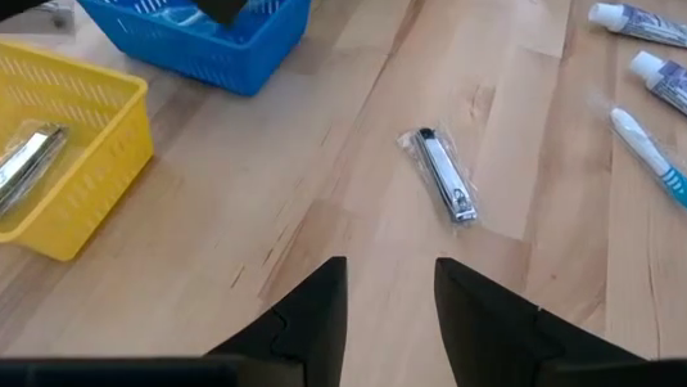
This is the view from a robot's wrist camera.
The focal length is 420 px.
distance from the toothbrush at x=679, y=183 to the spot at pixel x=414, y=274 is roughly 19.3 cm
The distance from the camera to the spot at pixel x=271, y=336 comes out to 6.6 cm.
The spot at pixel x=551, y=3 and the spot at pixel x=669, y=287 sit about 28.7 cm from each other.
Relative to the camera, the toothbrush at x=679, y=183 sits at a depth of 26.9 cm.
